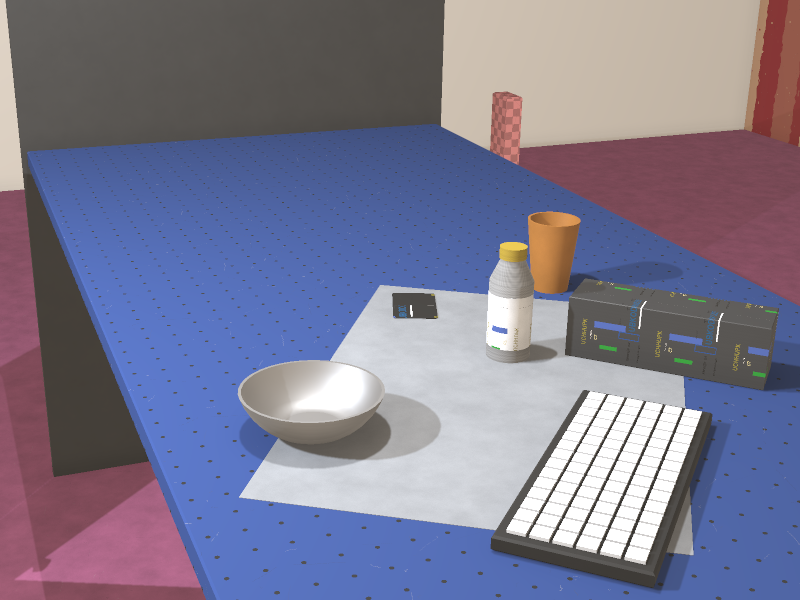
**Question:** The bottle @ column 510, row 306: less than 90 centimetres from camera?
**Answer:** nope

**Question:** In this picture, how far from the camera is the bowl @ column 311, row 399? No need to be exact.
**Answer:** 114 centimetres

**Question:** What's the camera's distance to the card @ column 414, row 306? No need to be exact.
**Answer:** 142 centimetres

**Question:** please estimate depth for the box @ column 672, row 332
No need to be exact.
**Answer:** 123 centimetres

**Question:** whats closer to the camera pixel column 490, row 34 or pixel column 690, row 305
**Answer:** pixel column 690, row 305

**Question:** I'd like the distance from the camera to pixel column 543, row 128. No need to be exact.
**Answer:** 527 centimetres

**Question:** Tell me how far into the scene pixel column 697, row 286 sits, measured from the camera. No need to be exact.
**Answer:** 151 centimetres

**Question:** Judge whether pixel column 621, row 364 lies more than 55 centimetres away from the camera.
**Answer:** yep

